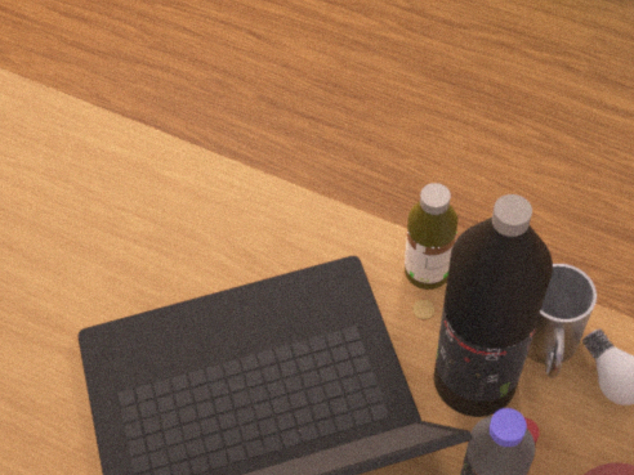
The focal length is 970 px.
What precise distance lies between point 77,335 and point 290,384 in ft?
0.796

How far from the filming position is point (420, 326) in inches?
41.98

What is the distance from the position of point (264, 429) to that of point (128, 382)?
0.157 metres

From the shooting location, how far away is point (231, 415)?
1003 mm

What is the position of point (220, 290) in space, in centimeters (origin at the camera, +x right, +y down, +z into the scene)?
(-10.9, 6.0, 110.2)

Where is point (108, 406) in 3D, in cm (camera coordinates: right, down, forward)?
(-21.7, 17.6, 101.6)

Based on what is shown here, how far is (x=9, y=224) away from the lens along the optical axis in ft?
3.820

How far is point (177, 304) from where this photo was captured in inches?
42.53

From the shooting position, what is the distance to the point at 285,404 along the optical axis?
1007mm

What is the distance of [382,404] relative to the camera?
100.3 cm

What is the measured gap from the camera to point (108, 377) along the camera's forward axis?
1034 millimetres

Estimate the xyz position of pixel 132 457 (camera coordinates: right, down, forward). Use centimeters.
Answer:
(-18.7, 22.3, 98.3)

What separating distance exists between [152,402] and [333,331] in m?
0.205

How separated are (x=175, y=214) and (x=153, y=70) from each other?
1.073 meters

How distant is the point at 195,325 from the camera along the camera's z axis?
106.5 cm

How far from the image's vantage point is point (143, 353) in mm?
1048
